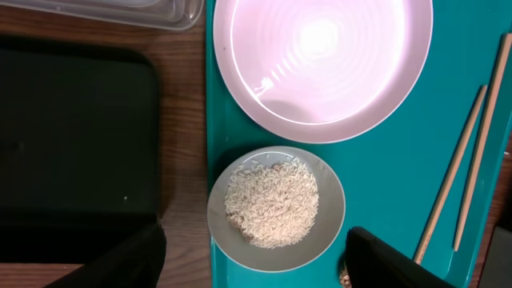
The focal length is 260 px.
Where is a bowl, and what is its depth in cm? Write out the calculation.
Position in the image: (282, 259)
Opposite edges: (276, 146), (276, 271)
Size in pixels = 271 - 146 = 125 px
True size ≈ 11.5 cm
Distance = focal length * true size / size in pixels = 260 * 11.5 / 125 = 23.9 cm
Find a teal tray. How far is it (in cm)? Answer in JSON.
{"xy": [390, 163], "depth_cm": 27.4}
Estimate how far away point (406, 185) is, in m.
0.282
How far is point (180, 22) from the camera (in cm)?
22.1
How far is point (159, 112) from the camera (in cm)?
24.2
